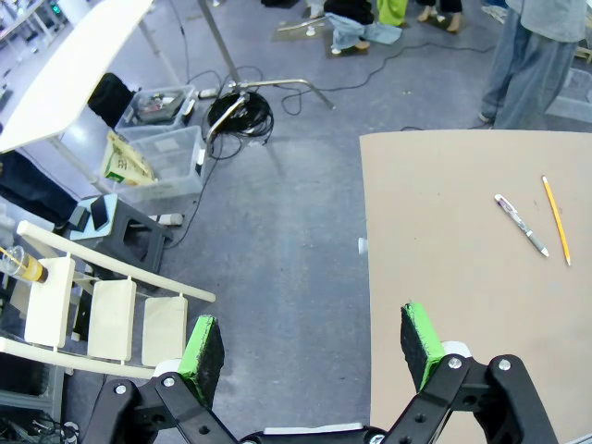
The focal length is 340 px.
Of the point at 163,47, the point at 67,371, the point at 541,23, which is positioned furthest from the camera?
the point at 163,47

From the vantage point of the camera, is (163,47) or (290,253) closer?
(290,253)

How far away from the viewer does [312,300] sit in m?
1.42

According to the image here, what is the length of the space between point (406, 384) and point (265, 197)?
1352 mm

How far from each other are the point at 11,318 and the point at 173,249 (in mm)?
1014

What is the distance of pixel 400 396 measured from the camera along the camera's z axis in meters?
0.42

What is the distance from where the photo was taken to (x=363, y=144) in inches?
24.12

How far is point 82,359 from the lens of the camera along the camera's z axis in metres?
0.82

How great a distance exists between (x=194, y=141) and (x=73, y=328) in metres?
1.25

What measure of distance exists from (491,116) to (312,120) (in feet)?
3.30

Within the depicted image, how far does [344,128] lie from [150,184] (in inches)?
44.07

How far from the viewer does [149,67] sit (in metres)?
2.52

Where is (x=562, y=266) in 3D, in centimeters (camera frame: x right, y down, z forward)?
(45.2, 6.8, 43.7)

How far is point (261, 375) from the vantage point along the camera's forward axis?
4.342 feet

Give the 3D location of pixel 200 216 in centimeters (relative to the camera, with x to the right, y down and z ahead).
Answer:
(-50.8, -5.2, 173.7)

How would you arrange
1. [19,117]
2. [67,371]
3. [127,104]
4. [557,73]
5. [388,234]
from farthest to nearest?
[127,104], [67,371], [19,117], [557,73], [388,234]

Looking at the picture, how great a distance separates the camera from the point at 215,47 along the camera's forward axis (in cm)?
241.4

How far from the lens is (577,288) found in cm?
41.5

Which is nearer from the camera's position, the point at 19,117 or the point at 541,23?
the point at 541,23

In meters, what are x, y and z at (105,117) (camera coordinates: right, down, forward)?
(-1.292, -0.747, 1.947)

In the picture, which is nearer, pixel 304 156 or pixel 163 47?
pixel 304 156

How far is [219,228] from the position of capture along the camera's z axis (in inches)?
65.96

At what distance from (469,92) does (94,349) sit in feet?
7.54
